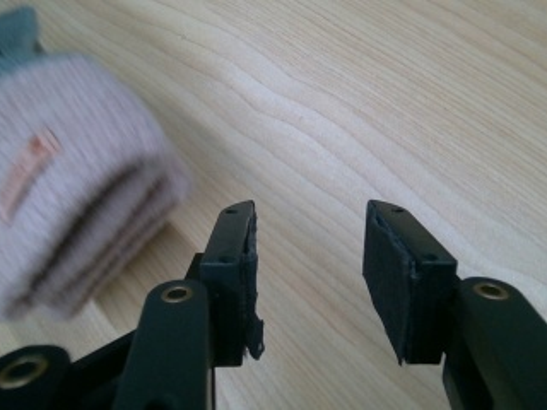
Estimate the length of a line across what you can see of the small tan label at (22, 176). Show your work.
True size ≈ 2.8 cm
Edges: (0, 210), (52, 133)
Size in pixels = √((52 − 0)² + (210 − 133)²) = 93 px
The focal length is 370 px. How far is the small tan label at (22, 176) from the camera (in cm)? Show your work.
Depth = focal length × true size ÷ size in pixels = 370 × 2.8 ÷ 93 = 11.1 cm
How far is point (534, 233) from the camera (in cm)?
16.1
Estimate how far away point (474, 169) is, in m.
0.174
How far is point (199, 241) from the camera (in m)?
0.173
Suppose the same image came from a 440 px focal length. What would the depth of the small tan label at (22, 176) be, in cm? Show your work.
Depth = focal length × true size ÷ size in pixels = 440 × 2.8 ÷ 93 = 13.2 cm
